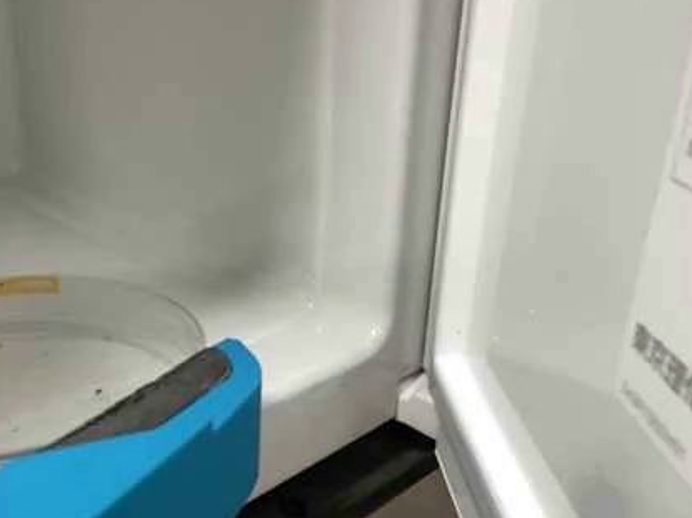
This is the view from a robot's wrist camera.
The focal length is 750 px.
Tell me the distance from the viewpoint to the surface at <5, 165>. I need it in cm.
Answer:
39.3 cm
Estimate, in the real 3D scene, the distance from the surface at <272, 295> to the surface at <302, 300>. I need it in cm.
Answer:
1.3 cm
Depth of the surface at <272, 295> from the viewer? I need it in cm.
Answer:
27.8 cm
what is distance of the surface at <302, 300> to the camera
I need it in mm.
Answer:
272 mm
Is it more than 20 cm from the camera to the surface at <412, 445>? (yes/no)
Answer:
yes
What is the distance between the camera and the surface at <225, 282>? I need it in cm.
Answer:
29.2 cm
